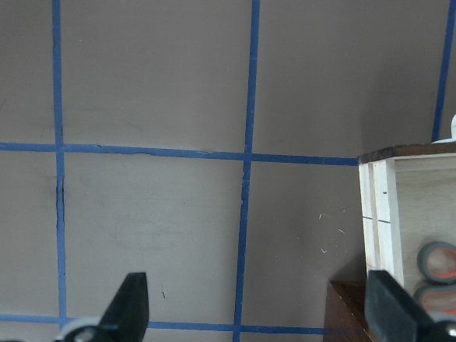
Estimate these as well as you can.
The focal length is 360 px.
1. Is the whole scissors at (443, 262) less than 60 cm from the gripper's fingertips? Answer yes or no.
Yes
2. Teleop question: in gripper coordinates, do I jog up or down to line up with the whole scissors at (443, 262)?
Down
